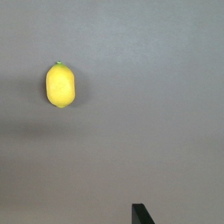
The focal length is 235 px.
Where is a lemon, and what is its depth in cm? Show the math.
Position in the image: (60, 85)
Endpoints: (60, 62), (60, 108)
Size in pixels = 108 − 62 = 46 px
True size ≈ 9.2 cm
Distance = focal length × true size / size in pixels = 235 × 9.2 / 46 = 47.0 cm
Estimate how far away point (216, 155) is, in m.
0.553
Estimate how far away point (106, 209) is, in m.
0.588
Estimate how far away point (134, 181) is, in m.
0.569
